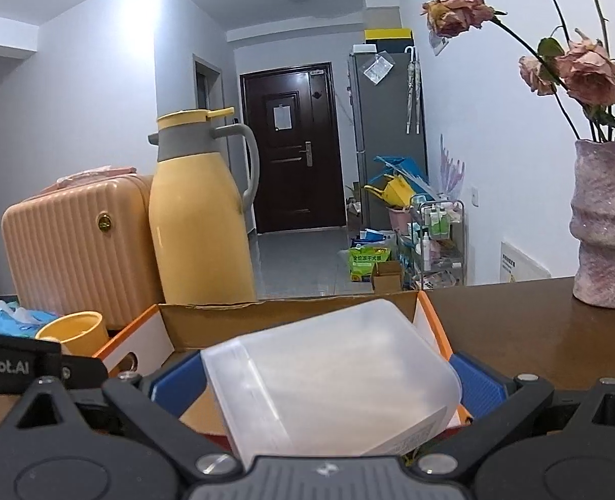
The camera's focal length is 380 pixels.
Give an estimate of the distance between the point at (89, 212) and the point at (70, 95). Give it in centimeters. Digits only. 298
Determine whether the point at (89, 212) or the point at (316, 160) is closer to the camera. point at (89, 212)
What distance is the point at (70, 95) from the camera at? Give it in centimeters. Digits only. 256
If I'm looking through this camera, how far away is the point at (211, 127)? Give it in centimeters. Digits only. 50
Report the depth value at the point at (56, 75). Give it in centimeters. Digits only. 253
